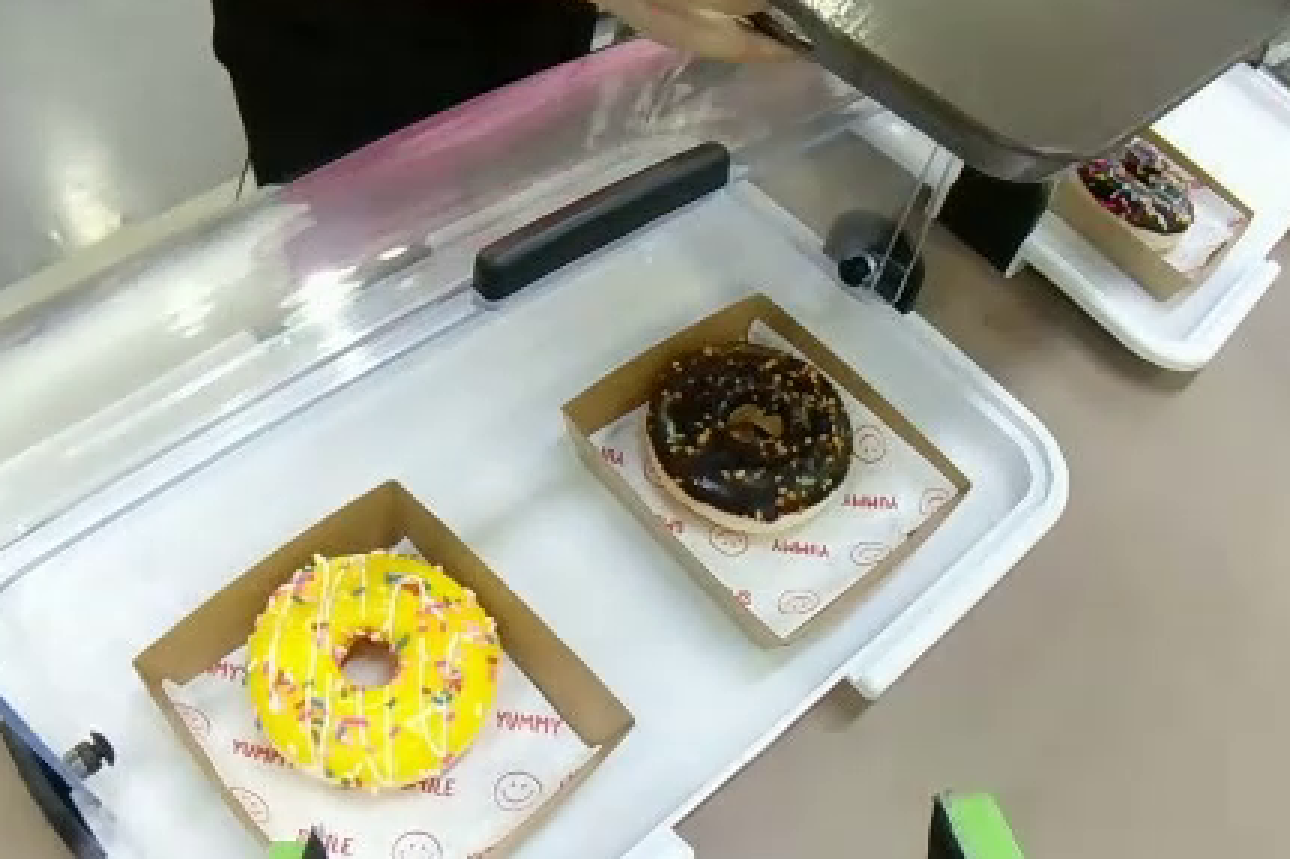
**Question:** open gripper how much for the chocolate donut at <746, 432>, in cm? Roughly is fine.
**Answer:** 9cm

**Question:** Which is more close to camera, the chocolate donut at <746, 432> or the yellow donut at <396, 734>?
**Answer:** The yellow donut

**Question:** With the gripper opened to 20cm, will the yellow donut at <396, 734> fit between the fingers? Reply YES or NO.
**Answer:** YES

